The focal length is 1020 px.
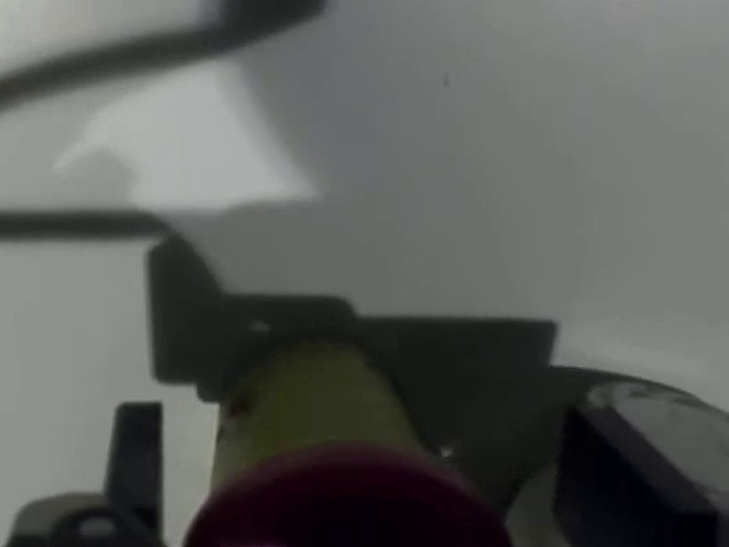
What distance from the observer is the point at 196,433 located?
19.8 cm

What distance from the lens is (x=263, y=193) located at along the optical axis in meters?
0.18

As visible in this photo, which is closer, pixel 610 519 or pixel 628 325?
pixel 610 519

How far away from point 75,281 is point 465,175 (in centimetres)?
7.2

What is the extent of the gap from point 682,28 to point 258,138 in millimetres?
71

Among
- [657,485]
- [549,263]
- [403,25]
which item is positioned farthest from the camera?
[549,263]

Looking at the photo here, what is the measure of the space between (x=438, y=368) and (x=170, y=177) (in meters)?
0.06

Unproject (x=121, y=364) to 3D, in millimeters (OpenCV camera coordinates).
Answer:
(-46, 17, 190)

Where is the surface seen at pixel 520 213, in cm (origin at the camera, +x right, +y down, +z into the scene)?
(2.6, -1.0, 18.8)

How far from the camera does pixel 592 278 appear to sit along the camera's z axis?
0.20 meters

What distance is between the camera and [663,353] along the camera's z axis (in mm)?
203

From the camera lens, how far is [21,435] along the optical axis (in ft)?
0.63

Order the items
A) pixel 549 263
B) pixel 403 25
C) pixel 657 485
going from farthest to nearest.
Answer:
pixel 549 263, pixel 403 25, pixel 657 485

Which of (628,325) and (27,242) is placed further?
(628,325)

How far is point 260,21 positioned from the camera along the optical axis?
6.66 inches

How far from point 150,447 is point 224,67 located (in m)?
0.07

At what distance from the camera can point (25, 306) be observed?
183 millimetres

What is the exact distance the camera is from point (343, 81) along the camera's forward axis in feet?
0.57

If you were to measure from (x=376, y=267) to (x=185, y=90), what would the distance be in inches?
1.86

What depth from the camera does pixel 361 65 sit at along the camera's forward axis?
174 millimetres

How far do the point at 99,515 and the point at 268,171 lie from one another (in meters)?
0.08

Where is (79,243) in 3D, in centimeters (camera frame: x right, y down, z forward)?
(-5.2, -0.6, 18.0)
